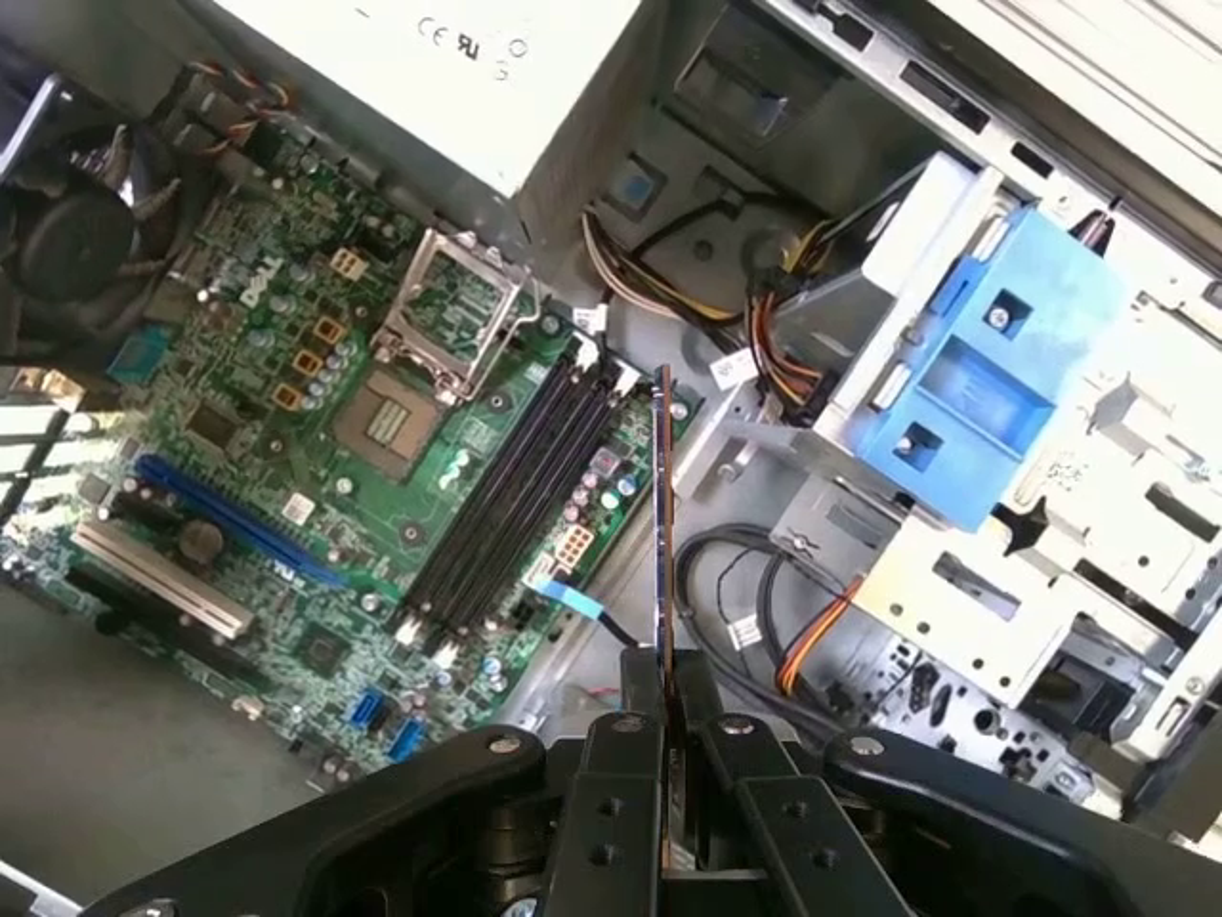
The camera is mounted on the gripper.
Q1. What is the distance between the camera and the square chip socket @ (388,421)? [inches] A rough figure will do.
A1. 14

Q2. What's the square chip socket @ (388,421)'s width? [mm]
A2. 40

